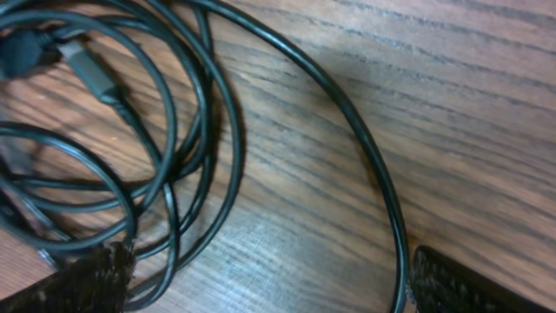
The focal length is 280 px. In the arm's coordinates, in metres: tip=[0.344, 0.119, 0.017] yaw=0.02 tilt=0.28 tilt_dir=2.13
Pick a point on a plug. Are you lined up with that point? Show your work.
Plug: at (28, 53)
Spot straight below the gripper: (285, 223)
Offset right in the picture ≈ -0.111 m
Offset up in the picture ≈ 0.071 m
Picture right, in the arm's axes = (cos(yaw), sin(yaw)) = (cos(0.02), sin(0.02)) = (1.000, 0.020)
Picture up, in the arm's axes = (-sin(yaw), cos(yaw)) = (-0.020, 1.000)
Move = offset right × picture right + offset up × picture up = -0.111 × (1.000, 0.020) + 0.071 × (-0.020, 1.000) = (-0.112, 0.069) m
New position = tip + move = (0.344, 0.119) + (-0.112, 0.069) = (0.232, 0.188) m
Distance to move = √((-0.112)² + 0.069²) = 0.132 m
Lined up (within 0.02 m)? 0.132 ≥ 0.02, so no
